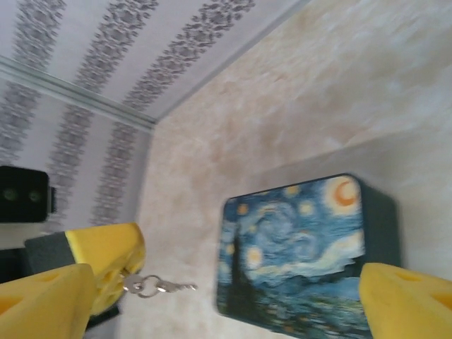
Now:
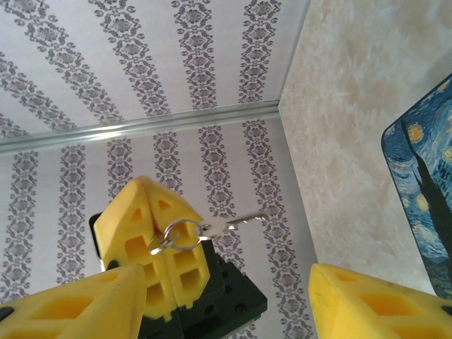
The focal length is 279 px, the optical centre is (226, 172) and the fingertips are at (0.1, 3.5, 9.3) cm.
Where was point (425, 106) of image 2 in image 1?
[254, 198]
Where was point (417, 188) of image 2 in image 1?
[231, 240]
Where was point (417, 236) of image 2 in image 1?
[220, 268]
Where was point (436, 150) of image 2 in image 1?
[249, 224]
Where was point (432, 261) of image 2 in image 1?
[221, 284]
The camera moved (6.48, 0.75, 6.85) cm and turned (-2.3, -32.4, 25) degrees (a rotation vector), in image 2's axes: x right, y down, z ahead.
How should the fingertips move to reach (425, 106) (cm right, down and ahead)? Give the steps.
Same point in image 1: (254, 198)
Lens distortion: small
With the camera's turn undone = (254, 198) rotated by (2.3, 32.4, -25) degrees = (448, 133)
Shift in y = 133 − 106 = 27 px
Pixels from centre = 133 − 172 = -39 px
Depth = (focal length × move down − pixels from centre × move ahead) / shift = (279 × 0.75 − (-39) × 6.85) / 27 = (209.25 − (-267.15)) / 27 = 476.4 / 27 = 17.6 cm
Right of the camera ≈ 12.8 cm
Down from the camera ≈ -4.2 cm
From the fingertips = (right, down, depth) − fingertips = (12.8, -4.2, 17.6) − (0.1, 3.5, 9.3) = (12.7, -7.7, 8.3) cm
Between the fingers? no
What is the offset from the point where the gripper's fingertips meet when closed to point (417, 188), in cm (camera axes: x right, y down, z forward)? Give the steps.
Same point in image 1: (231, 240)
Lens distortion: small, but there's too little parallax to triangulate reliably
Depth ≈ 18.8 cm
Right of the camera ≈ 13.1 cm
Down from the camera ≈ 1.1 cm
From the fingertips = (right, down, depth) − fingertips = (13.1, 1.1, 18.8) − (0.1, 3.5, 9.3) = (13.0, -2.4, 9.5) cm
Between the fingers? no
